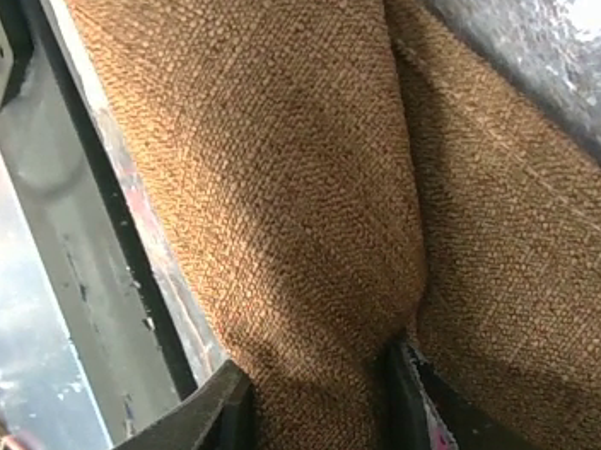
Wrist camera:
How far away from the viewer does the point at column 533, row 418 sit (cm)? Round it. 12 centimeters
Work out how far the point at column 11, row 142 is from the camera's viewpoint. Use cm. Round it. 37 centimeters
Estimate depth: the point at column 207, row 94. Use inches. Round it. 5 inches
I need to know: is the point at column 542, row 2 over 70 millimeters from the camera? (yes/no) yes
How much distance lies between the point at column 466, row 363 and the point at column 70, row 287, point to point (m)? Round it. 0.27 meters
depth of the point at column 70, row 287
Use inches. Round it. 14 inches
